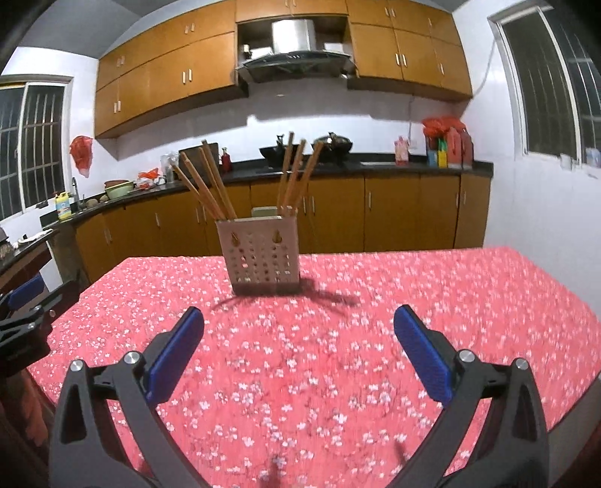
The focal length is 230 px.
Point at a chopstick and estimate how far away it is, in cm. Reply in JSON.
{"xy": [216, 180], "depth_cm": 32.8}
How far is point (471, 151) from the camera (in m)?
1.511
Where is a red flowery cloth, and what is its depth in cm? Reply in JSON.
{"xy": [305, 383], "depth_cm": 22.9}
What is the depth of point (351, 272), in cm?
46.7
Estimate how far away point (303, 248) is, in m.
1.626
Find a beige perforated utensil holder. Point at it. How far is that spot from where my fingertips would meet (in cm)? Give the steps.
Where the fingertips would meet: pixel (301, 308), depth ~ 12.9 cm
Beige perforated utensil holder: pixel (259, 248), depth ~ 37.6 cm
Forward = object depth - fingertip depth = 37.6 - 12.9 = 24.7 cm
Right of the fingertips ~ -6.7 cm
Down from the fingertips ~ -3.1 cm
Straight-line distance = sqrt(forward**2 + right**2 + down**2) = sqrt(24.7**2 + (-6.7)**2 + (-3.1)**2) = 25.8 cm
